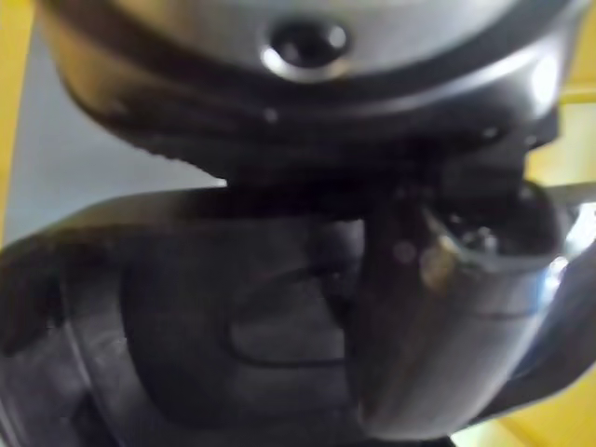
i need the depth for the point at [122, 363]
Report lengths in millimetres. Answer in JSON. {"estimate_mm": 97}
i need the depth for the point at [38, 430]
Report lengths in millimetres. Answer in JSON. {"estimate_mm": 79}
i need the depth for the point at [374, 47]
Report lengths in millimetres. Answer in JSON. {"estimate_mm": 43}
